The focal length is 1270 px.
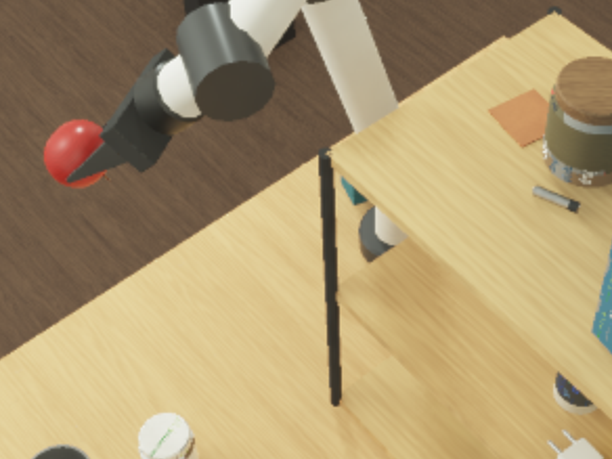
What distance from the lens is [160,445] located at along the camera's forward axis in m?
1.40

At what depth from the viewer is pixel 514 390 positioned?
1.27 m

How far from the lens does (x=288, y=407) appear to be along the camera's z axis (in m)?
1.53

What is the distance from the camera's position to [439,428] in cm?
148.9

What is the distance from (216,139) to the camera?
9.128 ft

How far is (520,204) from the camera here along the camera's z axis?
3.732ft

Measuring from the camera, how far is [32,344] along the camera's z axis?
1604 millimetres

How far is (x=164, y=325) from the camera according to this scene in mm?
1613
